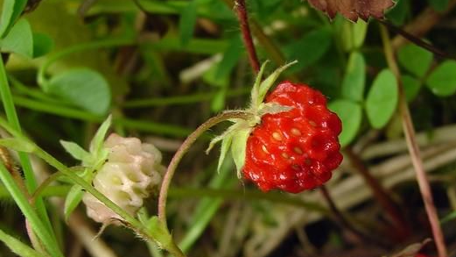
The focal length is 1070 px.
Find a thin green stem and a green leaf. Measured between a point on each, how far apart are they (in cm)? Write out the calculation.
Thin green stem: at (414, 147), depth ≈ 14.9 cm
Green leaf: at (81, 89), depth ≈ 15.4 cm
Offset in the image plane ≈ 4.8 cm
Depth offset = 15.4 − 14.9 = 0.5 cm
Distance = √(offset in the image plane² + depth offset²) = √(4.8² + 0.5²) = 4.8 cm
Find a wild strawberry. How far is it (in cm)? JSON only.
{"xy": [285, 138], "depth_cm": 11.9}
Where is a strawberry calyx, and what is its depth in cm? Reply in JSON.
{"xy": [249, 121], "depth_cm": 12.0}
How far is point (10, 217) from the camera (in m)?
0.187
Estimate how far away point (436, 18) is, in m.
0.155
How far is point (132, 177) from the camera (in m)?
0.126
